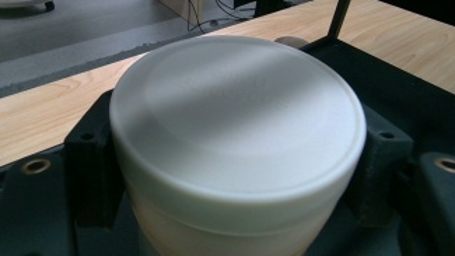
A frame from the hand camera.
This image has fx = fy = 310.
- Before the grasp: does the white lid fit within a 80 mm grip aperture? Write 1 for yes and 0 for no.
= 1
- How far from the camera would you say the white lid is, in millimeters? No need to be exact.
= 67
